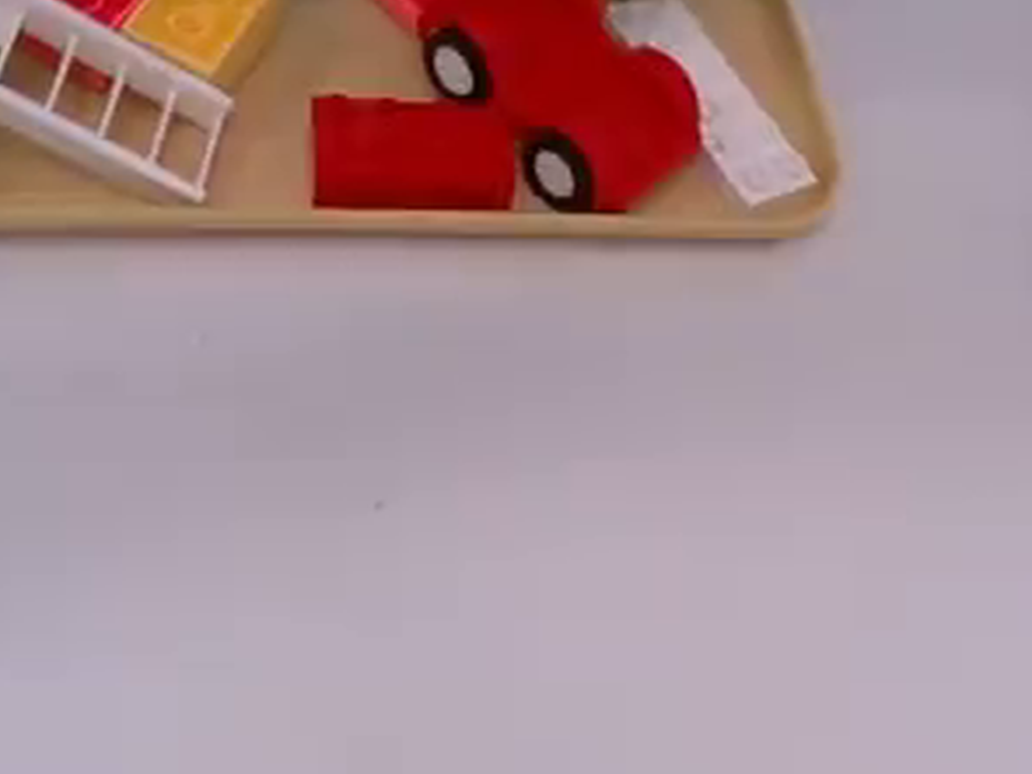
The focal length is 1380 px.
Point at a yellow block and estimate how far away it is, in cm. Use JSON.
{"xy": [201, 12], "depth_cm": 43.4}
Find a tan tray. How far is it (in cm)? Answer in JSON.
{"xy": [152, 215], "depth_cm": 41.4}
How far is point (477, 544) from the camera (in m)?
0.405
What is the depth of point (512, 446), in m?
0.421
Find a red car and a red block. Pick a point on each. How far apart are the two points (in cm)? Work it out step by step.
Red car: pixel (564, 82), depth: about 44.8 cm
Red block: pixel (404, 152), depth: about 43.1 cm
Offset in the image plane: about 5.8 cm
Depth offset = 44.8 - 43.1 = 1.7 cm
Total distance = sqrt(offset in the image plane^2 + depth offset^2) = sqrt(5.8^2 + 1.7^2) = 6.0 cm
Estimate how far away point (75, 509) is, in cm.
38.1
